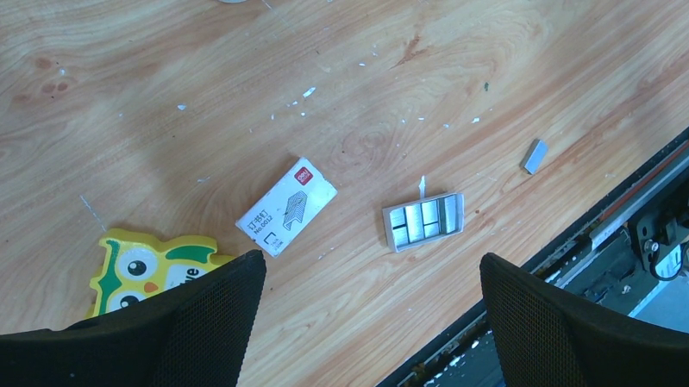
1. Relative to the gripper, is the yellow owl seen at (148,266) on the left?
Yes.
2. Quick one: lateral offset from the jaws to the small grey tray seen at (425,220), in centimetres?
right by 3.7
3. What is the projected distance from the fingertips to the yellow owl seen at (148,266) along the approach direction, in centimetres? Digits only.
1.6
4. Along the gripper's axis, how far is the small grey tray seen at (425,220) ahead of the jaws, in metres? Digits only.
0.085
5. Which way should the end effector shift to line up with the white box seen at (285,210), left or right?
left
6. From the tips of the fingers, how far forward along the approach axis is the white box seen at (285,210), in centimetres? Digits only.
5.5
